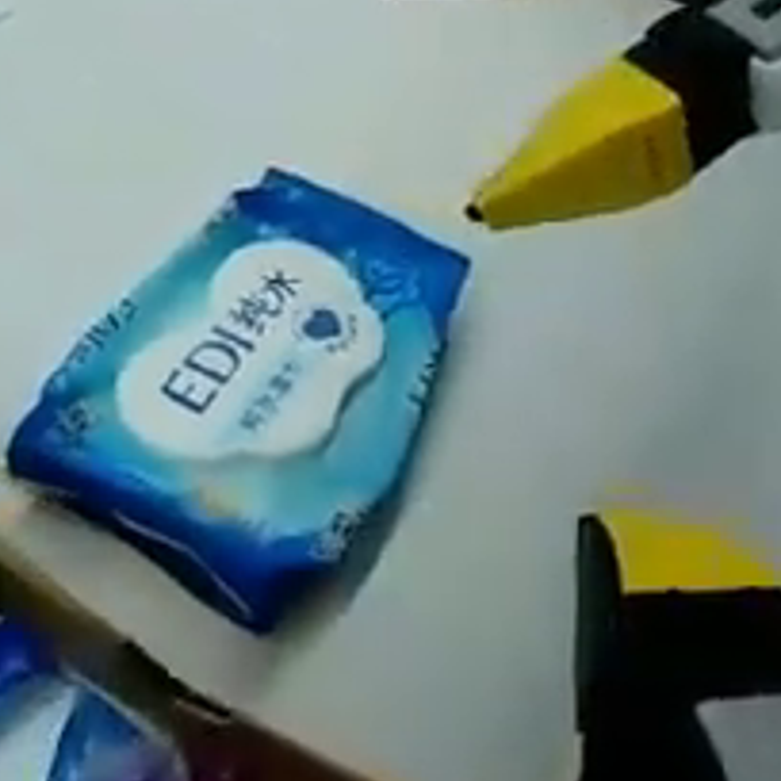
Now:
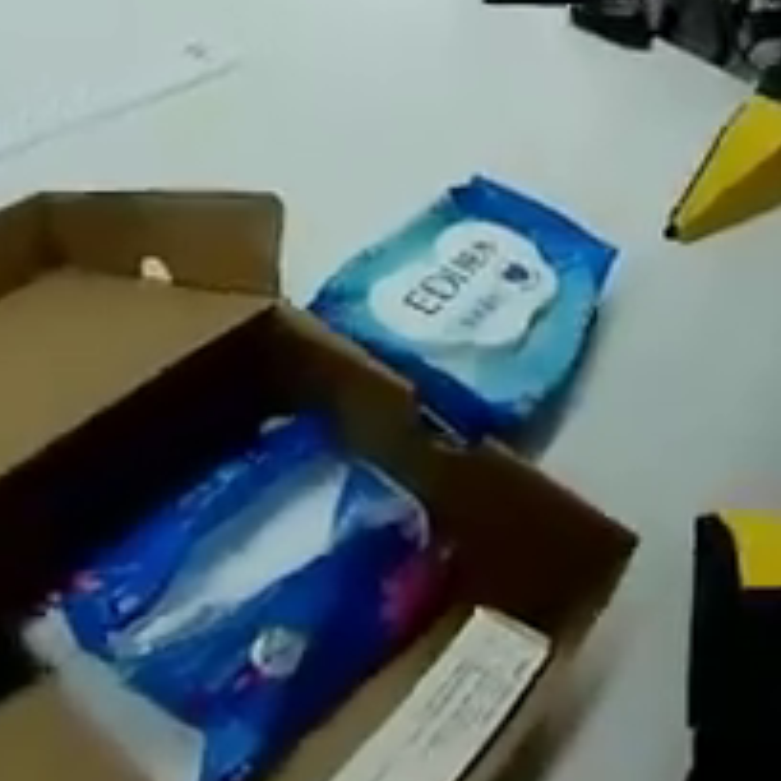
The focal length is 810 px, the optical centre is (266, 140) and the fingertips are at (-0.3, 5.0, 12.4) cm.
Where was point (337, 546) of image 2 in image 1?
out of view
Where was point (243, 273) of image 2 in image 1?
out of view
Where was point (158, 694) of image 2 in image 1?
out of view
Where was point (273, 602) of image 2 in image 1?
out of view
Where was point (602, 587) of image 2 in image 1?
out of view
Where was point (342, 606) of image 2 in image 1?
out of view
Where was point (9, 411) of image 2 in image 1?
out of view
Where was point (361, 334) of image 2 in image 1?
[96, 474]
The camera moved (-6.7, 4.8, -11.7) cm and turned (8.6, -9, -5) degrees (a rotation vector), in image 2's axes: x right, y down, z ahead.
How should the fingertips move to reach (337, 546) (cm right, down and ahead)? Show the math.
In image 1: out of view, so can't triangulate
Estimated depth: about 22.7 cm
Right of the camera: about 2.2 cm
Down from the camera: about 12.5 cm
Offset = (right, down, depth) - fingertips = (2.2, 12.5, 22.7) - (-0.3, 5.0, 12.4) = (2.5, 7.5, 10.3) cm
Between the fingers? no
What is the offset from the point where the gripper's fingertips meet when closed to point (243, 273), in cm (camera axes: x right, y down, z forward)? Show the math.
In image 1: out of view, so can't triangulate
Estimated depth: about 30.1 cm
Right of the camera = (x - centre x) * depth / focal length = (243 - 266) * 30.1 / 810 = -0.9 cm
Down from the camera = (y - centre y) * depth / focal length = (273 - 140) * 30.1 / 810 = 4.9 cm
Offset = (right, down, depth) - fingertips = (-0.9, 4.9, 30.1) - (-0.3, 5.0, 12.4) = (-0.6, -0.1, 17.7) cm
Between the fingers? no
